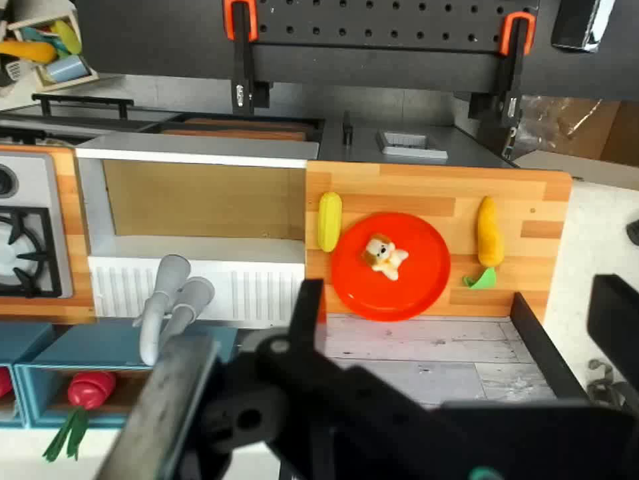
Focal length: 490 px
[request] If someone accidentally deleted half the image and the red plate at (417, 290) vanished, which half went, left or right? Answer in JSON.
[reply] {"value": "right"}
[request] If the gripper is at the image centre, which way, left or right, must it move in the image to get away from the red plate at (417, 290)? Answer in JSON.
[reply] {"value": "left"}
